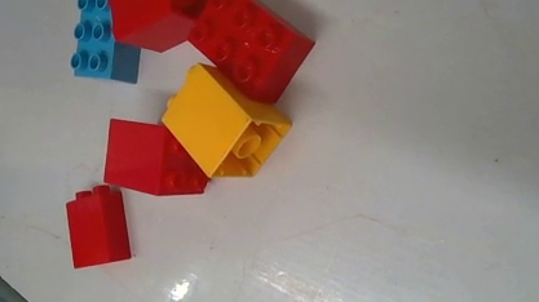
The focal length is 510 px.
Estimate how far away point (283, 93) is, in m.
0.23
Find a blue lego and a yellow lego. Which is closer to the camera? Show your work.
Blue lego: pixel (100, 21), depth ≈ 27.1 cm
Yellow lego: pixel (222, 121), depth ≈ 20.5 cm
Depths: 20.5 < 27.1
Closer to the camera: yellow lego
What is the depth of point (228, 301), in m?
0.24
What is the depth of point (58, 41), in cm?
32.5
